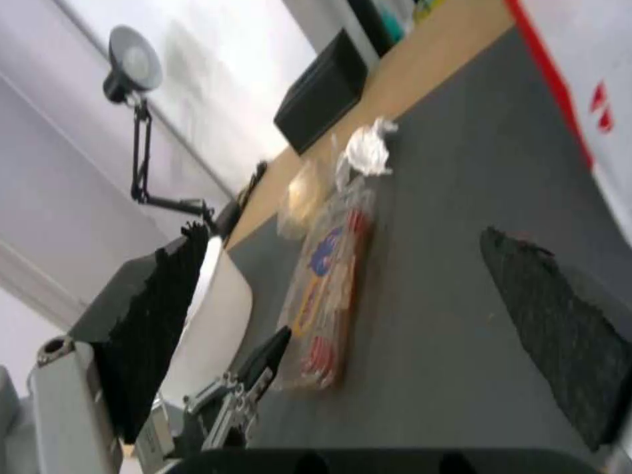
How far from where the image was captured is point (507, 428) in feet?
0.653

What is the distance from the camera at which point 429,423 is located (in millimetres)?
237

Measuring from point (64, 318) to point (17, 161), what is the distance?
0.423 metres

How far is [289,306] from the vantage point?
0.391m

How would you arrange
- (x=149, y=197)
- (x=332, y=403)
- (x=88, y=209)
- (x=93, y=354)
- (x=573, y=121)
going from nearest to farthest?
1. (x=93, y=354)
2. (x=573, y=121)
3. (x=332, y=403)
4. (x=149, y=197)
5. (x=88, y=209)

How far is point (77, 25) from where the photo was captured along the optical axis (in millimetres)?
972

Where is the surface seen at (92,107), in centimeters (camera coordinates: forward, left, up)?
(110.1, 76.3, 33.3)

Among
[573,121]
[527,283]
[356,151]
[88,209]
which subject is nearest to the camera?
[527,283]

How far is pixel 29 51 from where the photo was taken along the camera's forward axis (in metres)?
1.041

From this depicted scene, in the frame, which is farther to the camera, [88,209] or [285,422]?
[88,209]

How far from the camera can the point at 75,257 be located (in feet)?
3.576

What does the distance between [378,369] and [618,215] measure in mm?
191

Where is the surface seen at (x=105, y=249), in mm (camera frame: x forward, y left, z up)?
(1170, 761, -33)

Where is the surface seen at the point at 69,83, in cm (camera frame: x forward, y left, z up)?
(107.2, 81.8, 38.2)

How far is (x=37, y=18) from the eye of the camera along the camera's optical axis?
0.964 metres

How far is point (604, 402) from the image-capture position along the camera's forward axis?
7.1 cm

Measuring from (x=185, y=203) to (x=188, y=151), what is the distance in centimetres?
17.0

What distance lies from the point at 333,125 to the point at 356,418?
56.0 centimetres

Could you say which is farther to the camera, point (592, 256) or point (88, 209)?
point (88, 209)

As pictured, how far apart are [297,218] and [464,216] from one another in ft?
0.909

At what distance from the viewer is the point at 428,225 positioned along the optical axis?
0.341 m

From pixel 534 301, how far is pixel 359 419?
0.730 feet
